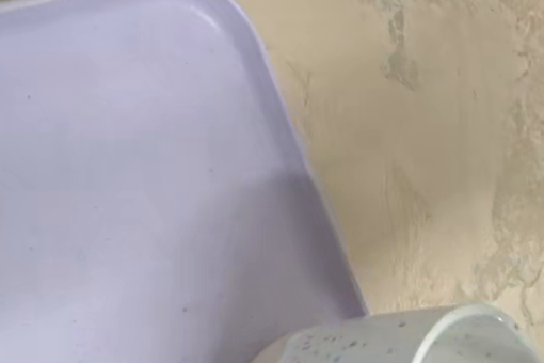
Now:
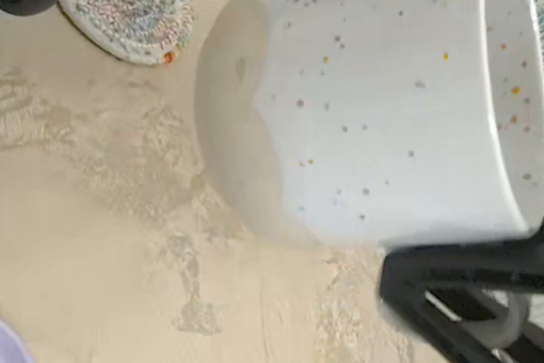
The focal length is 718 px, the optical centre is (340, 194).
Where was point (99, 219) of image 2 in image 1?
out of view
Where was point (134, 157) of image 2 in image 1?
out of view
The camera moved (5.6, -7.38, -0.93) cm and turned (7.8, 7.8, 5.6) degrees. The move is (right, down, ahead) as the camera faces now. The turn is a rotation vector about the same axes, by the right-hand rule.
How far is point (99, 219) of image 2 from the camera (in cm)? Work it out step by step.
In image 1: out of view, so can't triangulate
Depth by eye ≈ 37.1 cm
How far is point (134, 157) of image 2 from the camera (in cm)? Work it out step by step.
In image 1: out of view, so can't triangulate
Depth by eye ≈ 40.2 cm
